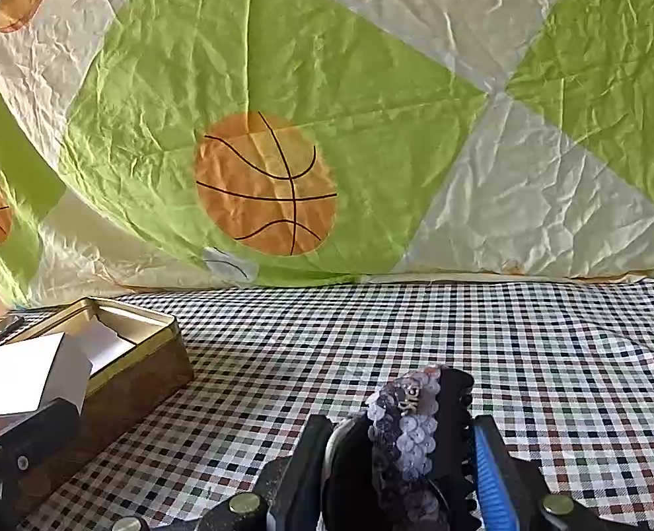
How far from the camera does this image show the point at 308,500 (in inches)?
3.17

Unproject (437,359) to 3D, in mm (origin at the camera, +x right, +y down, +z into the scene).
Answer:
(85, 73, 301)

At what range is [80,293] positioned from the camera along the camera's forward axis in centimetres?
53.1

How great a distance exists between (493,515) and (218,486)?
18.1 cm

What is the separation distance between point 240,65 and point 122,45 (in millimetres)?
165

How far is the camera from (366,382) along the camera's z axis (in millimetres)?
285

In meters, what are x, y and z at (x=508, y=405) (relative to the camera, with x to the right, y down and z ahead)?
(0.117, 0.090, 0.233)

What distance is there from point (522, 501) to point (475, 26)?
0.403 m

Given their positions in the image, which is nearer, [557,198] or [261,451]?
[261,451]

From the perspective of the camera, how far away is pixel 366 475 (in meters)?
0.095

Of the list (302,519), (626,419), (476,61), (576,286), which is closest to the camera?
(302,519)

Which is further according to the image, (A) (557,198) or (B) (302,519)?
(A) (557,198)

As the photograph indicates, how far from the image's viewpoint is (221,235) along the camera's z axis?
445 millimetres

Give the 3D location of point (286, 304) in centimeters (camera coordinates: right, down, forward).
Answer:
(-4.4, 4.2, 43.8)

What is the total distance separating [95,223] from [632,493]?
0.617 metres

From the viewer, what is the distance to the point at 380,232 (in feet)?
1.355

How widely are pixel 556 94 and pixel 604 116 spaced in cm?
5.8

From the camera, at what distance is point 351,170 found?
1.301 ft

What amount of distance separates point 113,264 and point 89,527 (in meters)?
0.400

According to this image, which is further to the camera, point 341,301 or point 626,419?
point 341,301

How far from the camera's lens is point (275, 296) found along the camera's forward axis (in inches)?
18.44

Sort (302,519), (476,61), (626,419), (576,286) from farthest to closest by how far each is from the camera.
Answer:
(576,286) > (476,61) > (626,419) > (302,519)

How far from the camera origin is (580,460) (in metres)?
0.174
